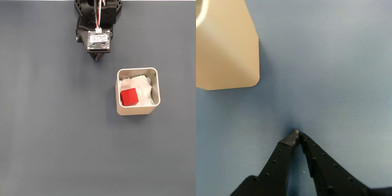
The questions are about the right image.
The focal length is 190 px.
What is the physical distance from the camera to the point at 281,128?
14.9 cm

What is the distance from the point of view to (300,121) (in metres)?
0.149

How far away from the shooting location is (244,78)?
0.431 feet

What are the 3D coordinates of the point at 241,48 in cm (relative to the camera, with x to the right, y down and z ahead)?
(-3.2, -3.0, 10.6)

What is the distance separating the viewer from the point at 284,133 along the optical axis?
0.147 m

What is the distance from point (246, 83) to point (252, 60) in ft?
0.071

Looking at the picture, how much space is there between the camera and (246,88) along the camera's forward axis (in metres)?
0.159

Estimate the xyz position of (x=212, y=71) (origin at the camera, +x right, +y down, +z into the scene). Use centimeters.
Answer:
(-5.1, -1.7, 10.8)

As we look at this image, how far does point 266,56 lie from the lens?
0.164m

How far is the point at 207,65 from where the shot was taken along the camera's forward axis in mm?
98

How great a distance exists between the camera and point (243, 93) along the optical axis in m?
0.159

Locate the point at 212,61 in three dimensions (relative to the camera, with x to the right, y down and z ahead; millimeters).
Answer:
(-45, -20, 93)

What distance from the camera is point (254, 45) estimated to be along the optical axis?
0.148 meters
